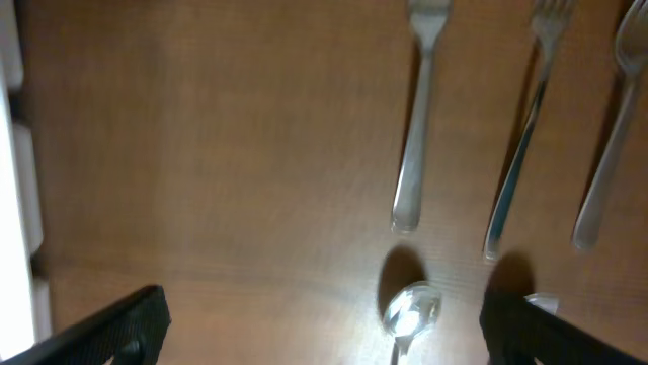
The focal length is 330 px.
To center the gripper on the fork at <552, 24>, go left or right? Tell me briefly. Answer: Right, judging by the image.
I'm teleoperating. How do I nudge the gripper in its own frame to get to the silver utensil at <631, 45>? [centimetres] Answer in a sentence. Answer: Move 19.8cm right, 6.4cm up and 15.7cm forward.
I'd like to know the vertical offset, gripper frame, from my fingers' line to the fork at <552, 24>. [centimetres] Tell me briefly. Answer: 7.6cm up.
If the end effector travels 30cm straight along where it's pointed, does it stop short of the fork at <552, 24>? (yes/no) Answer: No.
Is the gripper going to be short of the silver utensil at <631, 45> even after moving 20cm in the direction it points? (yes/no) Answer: No.
